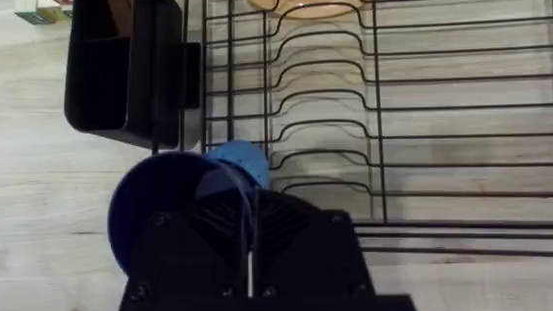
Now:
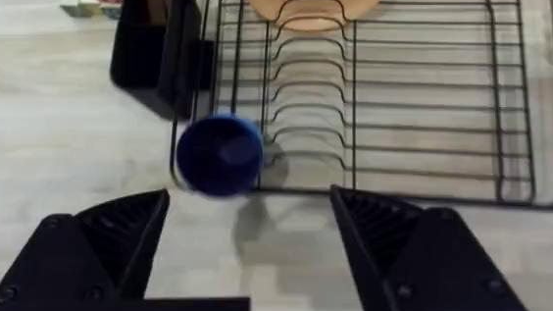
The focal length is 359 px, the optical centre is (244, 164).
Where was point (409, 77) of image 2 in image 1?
[447, 70]
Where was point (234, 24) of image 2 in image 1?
[224, 17]
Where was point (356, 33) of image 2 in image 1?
[376, 18]
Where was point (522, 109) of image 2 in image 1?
out of view
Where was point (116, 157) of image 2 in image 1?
[97, 193]
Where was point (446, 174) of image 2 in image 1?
[501, 192]
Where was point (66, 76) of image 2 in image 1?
[32, 98]
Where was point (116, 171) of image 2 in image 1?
[98, 209]
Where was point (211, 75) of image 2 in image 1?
[199, 88]
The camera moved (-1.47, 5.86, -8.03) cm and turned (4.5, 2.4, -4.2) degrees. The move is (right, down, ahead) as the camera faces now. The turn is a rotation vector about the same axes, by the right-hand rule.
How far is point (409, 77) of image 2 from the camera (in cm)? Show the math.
Same point in image 1: (447, 70)
Lens distortion: small
With the camera's turn undone = (447, 70) rotated by (-4.5, -2.4, 4.2) degrees = (430, 115)
Parallax in y = 115 - 77 = 38 px
Pixels from centre = 115 - 164 = -49 px
Depth = (focal length * move down - pixels from centre * move ahead) / parallax = (359 * 5.86 - (-49) * (-8.03)) / 38 = (2103.74 - 393.47) / 38 = 1710.27 / 38 = 45.0 cm
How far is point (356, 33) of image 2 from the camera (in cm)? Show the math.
Same point in image 1: (376, 18)
Lens distortion: small
With the camera's turn undone = (376, 18) rotated by (-4.5, -2.4, 4.2) degrees = (365, 61)
Parallax in y = 61 - 33 = 28 px
Pixels from centre = 61 - 164 = -103 px
Depth = (focal length * move down - pixels from centre * move ahead) / parallax = (359 * 5.86 - (-103) * (-8.03)) / 28 = (2103.74 - 827.09) / 28 = 1276.65 / 28 = 45.6 cm
